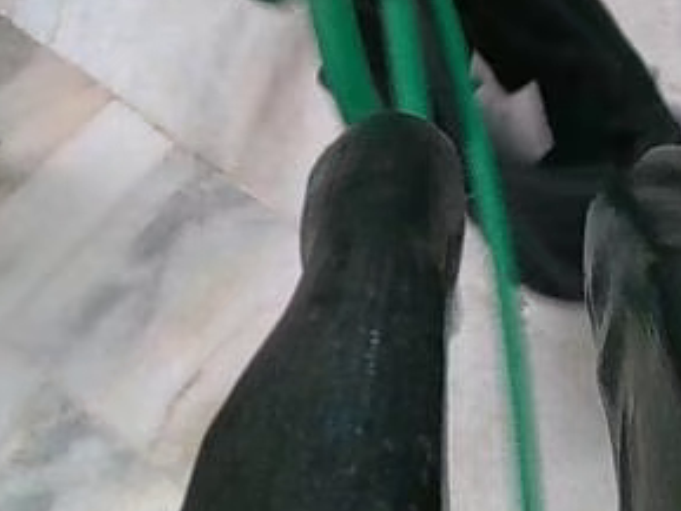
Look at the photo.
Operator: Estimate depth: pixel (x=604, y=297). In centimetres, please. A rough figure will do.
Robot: 9 centimeters
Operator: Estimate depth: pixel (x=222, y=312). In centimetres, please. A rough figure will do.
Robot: 98 centimeters
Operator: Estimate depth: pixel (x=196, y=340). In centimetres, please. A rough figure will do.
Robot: 98 centimeters
